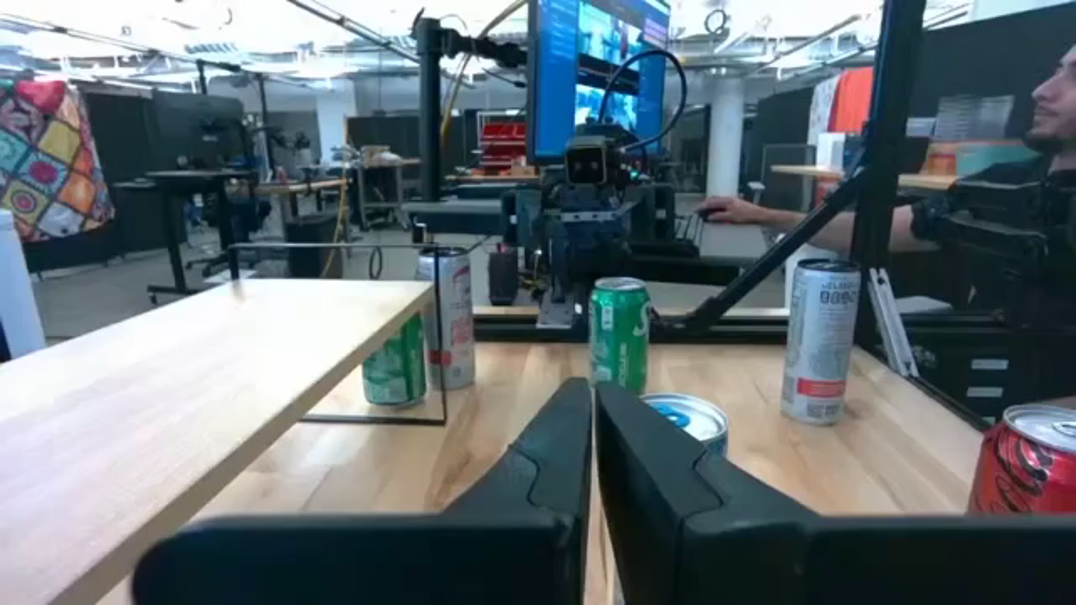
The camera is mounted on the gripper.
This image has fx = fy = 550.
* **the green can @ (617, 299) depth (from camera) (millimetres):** 568
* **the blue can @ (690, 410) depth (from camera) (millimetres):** 278
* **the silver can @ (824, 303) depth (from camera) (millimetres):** 502
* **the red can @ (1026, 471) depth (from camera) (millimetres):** 266
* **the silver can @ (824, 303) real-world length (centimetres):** 16
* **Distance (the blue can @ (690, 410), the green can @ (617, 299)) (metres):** 0.30
